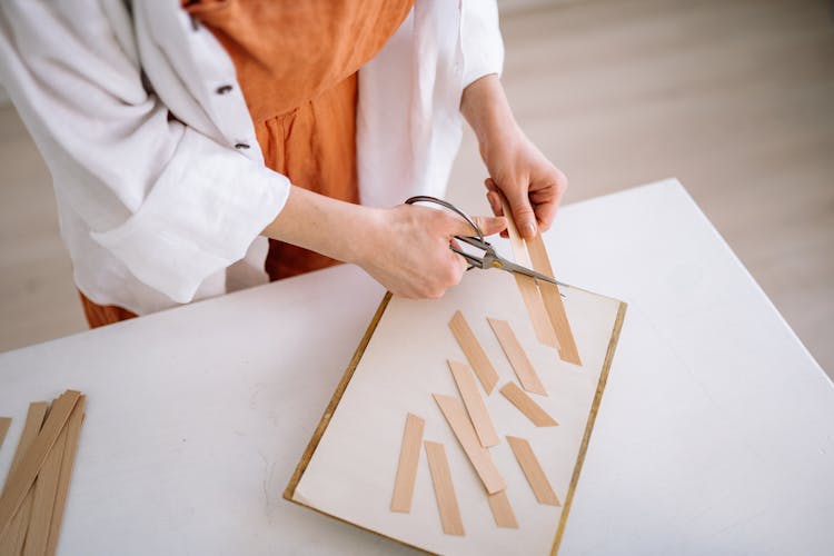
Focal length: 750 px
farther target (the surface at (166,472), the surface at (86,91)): the surface at (166,472)
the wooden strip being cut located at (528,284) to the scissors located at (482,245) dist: 2.2 inches
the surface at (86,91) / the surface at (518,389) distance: 15.7 inches
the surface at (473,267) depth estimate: 27.4 inches
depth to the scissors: 26.3 inches
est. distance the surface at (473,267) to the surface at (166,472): 12.5 inches
